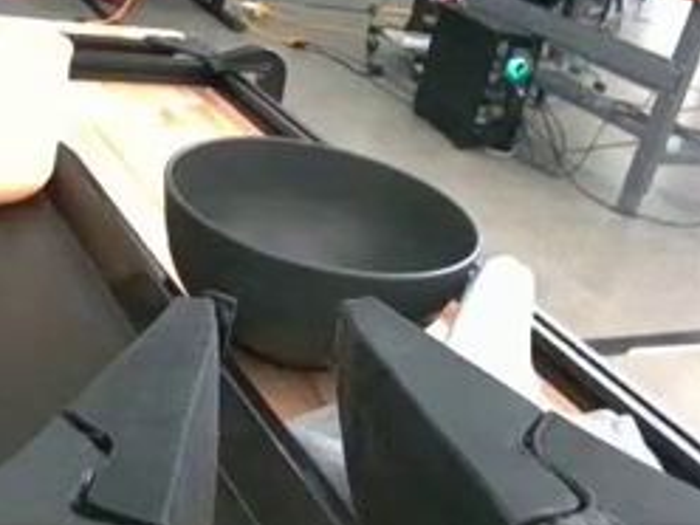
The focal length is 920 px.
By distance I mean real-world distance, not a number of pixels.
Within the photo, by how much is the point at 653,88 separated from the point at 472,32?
0.689 m

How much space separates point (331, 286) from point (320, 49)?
4424 mm

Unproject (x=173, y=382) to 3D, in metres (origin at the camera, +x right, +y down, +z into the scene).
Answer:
(-0.016, 0.011, 0.081)

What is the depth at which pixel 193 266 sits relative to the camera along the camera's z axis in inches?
16.00

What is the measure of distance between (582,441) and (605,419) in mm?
397

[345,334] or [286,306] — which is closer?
[345,334]

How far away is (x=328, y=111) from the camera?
3775 millimetres

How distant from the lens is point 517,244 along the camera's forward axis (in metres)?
3.029

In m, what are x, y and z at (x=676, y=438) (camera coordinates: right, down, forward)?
(0.146, 0.079, 0.453)

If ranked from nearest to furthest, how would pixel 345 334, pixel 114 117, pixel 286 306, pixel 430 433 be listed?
pixel 430 433, pixel 345 334, pixel 286 306, pixel 114 117

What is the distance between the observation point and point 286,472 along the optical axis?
33.9 centimetres

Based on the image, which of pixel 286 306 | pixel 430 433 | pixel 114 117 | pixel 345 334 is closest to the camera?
pixel 430 433

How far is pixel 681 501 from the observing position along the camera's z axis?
67 mm

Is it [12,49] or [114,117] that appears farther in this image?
[114,117]

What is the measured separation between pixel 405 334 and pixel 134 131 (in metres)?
0.609

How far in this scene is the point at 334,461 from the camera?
1.166 feet

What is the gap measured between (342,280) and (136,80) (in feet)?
1.568

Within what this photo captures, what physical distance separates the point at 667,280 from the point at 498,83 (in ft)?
3.344

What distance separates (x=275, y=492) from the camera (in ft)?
1.115

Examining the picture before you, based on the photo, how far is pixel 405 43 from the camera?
4.756 m

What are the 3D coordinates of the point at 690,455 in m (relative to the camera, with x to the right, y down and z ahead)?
(0.149, 0.085, 0.445)

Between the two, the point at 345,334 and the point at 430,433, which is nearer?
the point at 430,433

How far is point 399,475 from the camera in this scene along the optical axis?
0.086m
